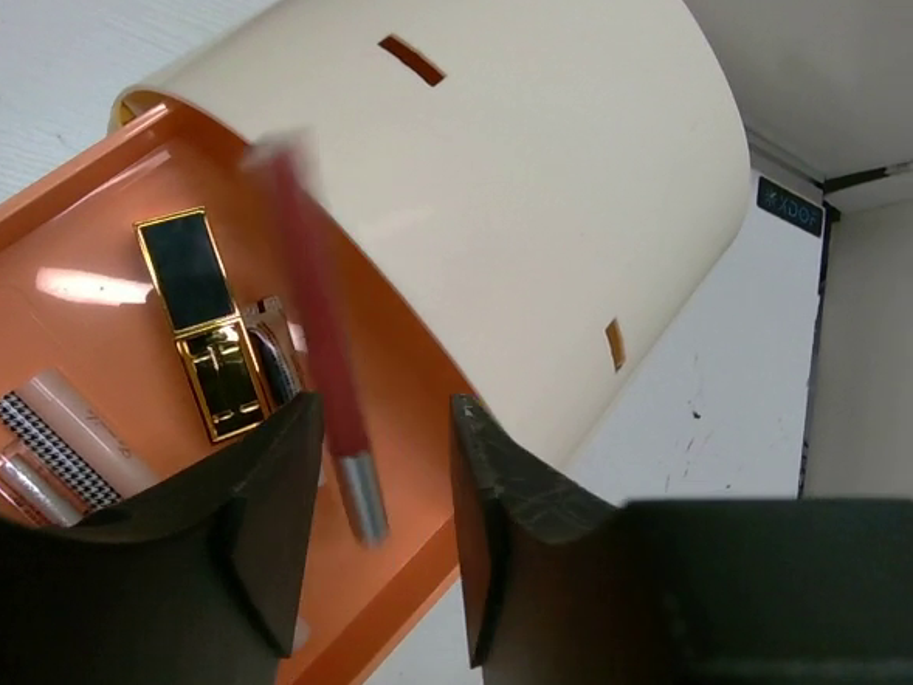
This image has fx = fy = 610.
how much further forward from fingertips to the cream cylinder box at pixel (541, 177)
approx. 74 mm
Which way to the cream cylinder box at pixel (541, 177) from the tool tip, left or right?
right
